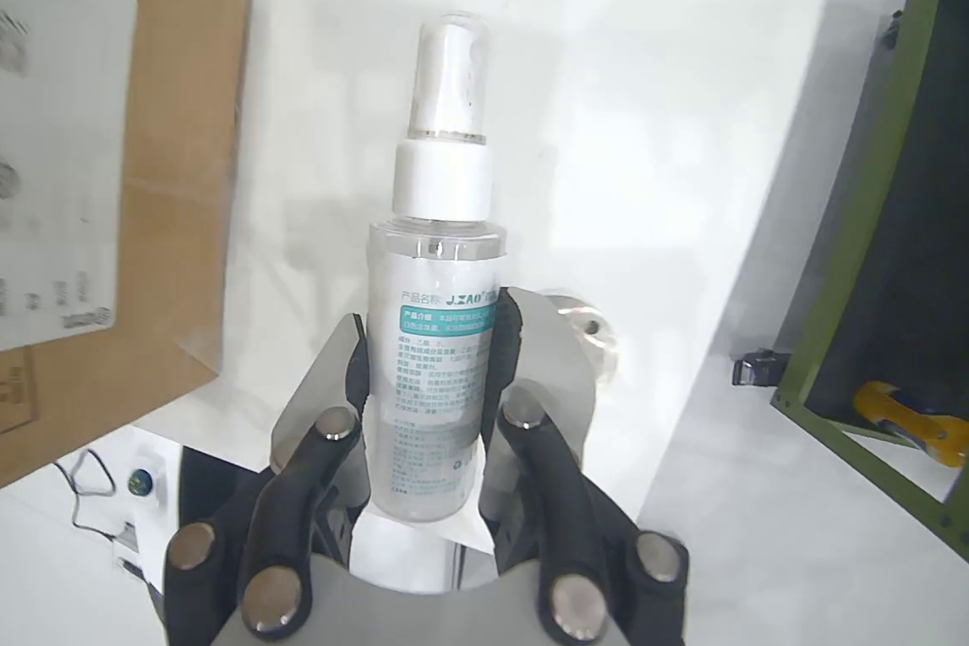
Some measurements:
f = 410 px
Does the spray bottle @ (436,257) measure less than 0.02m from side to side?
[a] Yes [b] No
b
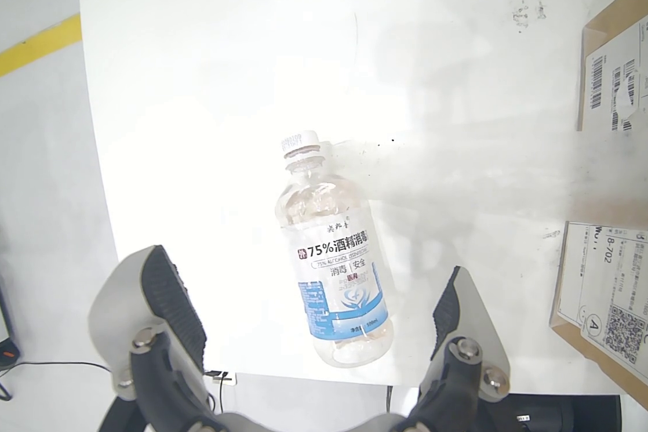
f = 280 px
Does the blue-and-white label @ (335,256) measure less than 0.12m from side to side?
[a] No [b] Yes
b
